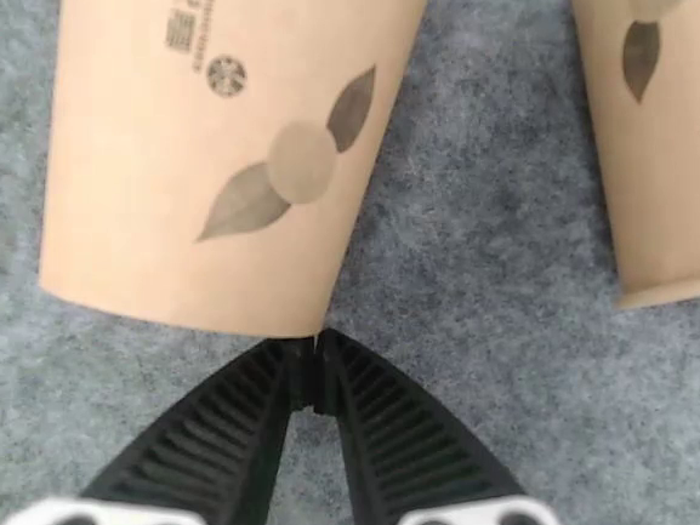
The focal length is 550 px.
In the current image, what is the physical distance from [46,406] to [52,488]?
19mm

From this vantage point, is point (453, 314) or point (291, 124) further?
point (453, 314)

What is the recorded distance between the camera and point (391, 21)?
0.306ft

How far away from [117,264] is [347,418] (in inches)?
1.90

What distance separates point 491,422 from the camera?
0.461ft

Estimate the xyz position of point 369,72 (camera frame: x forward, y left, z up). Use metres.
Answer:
(0.093, -0.003, 0.033)

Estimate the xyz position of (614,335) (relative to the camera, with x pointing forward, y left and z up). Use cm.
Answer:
(14.4, -6.8, -1.9)

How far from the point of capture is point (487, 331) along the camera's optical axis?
0.142m

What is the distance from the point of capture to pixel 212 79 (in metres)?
0.082

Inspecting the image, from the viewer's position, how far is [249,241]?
0.297ft

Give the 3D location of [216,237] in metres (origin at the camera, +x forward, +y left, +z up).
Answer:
(0.088, 0.022, 0.004)

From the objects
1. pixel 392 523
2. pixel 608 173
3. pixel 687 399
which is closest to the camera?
pixel 392 523

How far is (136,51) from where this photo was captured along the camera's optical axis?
3.19 inches

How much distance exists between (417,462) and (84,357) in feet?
0.290

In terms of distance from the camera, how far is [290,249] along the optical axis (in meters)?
0.095

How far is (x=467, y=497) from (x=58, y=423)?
101 millimetres

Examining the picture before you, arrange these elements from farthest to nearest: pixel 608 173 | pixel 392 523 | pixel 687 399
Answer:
1. pixel 687 399
2. pixel 608 173
3. pixel 392 523

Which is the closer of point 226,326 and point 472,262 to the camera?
point 226,326

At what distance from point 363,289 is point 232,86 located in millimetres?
68

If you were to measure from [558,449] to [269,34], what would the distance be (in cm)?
11.9

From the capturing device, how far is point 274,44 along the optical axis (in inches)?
3.28

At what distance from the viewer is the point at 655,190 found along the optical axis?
4.17 inches

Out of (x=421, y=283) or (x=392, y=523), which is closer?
(x=392, y=523)
